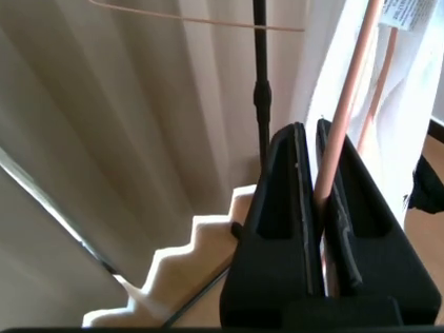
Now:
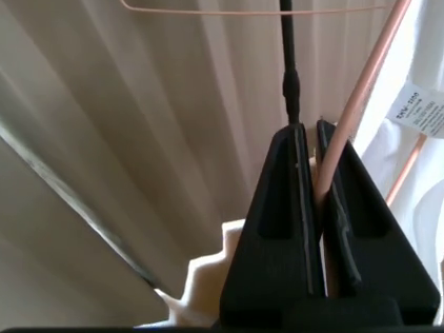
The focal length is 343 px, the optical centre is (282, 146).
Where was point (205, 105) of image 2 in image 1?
[180, 102]
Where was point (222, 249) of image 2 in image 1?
[190, 241]
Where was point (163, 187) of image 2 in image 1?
[131, 178]
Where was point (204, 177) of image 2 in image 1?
[175, 172]
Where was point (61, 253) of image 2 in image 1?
[16, 237]
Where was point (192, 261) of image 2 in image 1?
[157, 252]
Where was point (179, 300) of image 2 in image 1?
[140, 289]
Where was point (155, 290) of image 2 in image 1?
[115, 277]
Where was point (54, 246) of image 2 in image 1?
[8, 229]
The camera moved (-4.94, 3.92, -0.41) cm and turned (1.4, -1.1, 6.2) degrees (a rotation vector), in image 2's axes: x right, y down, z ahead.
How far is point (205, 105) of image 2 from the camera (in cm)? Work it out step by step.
In image 1: (180, 102)
Lens distortion: small
Without the rotation = (180, 102) rotated by (-1.4, 1.1, -6.2) degrees = (184, 122)
Parallax in x = 184 - 205 = -21 px
Pixels from centre = 184 - 282 = -98 px
Depth = (focal length × move right - pixels from centre × move ahead) / parallax = (343 × (-4.94) - (-98) × (-0.41)) / (-21) = (-1694.42 - 40.18) / (-21) = -1734.6 / (-21) = 82.6 cm
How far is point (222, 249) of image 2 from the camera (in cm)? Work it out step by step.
In image 1: (190, 241)
Lens distortion: small
Without the rotation = (190, 241) rotated by (-1.4, 1.1, -6.2) degrees = (208, 259)
Parallax in x = 208 - 222 = -14 px
Pixels from centre = 208 - 282 = -74 px
Depth = (focal length × move right - pixels from centre × move ahead) / parallax = (343 × (-4.94) - (-74) × (-0.41)) / (-14) = (-1694.42 - 30.34) / (-14) = -1724.76 / (-14) = 123.2 cm
